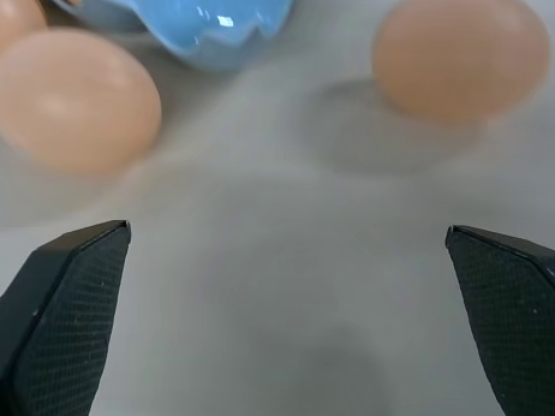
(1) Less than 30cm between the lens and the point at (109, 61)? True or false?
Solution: true
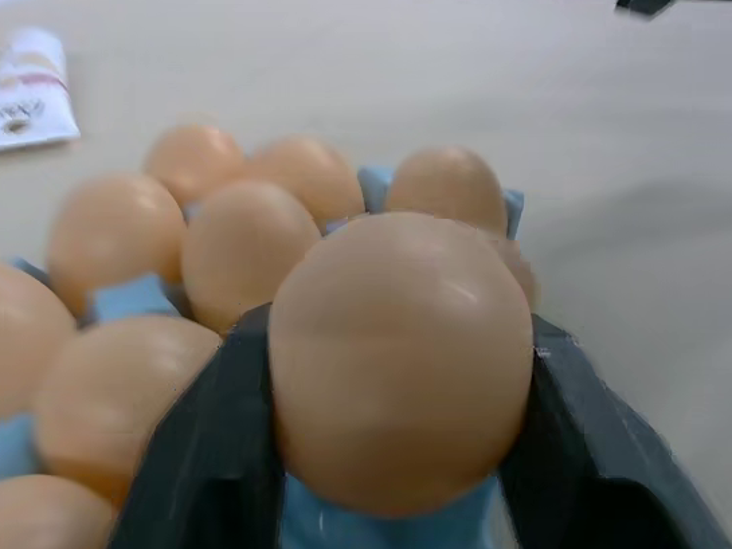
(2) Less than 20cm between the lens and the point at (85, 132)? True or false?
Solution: false
